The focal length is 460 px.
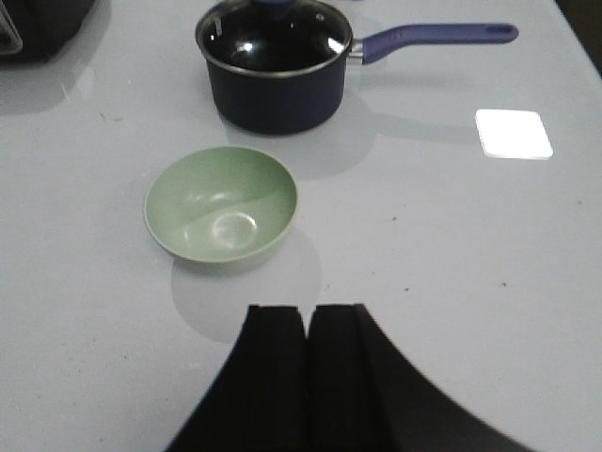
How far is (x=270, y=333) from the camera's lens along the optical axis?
0.330ft

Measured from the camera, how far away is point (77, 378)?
0.365 m

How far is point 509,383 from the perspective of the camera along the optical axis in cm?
36.4

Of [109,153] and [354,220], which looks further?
[109,153]

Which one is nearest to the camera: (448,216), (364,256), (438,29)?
(364,256)

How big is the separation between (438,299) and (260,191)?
19.8 cm

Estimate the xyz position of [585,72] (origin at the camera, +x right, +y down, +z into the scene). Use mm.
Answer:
(378, -188, 613)

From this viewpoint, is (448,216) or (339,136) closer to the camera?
(448,216)

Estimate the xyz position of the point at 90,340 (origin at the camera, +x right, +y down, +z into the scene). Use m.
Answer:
(-0.170, 0.103, 0.384)

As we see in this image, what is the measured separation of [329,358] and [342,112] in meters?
0.494

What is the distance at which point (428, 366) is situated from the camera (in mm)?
371

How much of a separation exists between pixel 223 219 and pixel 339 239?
0.384 ft

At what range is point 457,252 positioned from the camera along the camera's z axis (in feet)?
1.438

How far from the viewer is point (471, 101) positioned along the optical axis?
576 mm

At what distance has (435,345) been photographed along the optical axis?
38.2 cm

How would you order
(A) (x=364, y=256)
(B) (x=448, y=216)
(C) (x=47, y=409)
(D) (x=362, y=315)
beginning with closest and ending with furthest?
(D) (x=362, y=315) → (C) (x=47, y=409) → (A) (x=364, y=256) → (B) (x=448, y=216)

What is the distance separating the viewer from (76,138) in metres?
0.530

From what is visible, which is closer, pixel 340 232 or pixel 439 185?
pixel 340 232

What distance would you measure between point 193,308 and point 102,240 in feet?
0.391

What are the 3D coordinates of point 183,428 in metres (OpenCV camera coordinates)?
(-0.018, 0.033, 0.073)

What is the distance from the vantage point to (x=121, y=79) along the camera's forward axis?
1.964 feet

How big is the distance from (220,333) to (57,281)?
0.157 meters

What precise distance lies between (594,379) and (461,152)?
0.843 ft
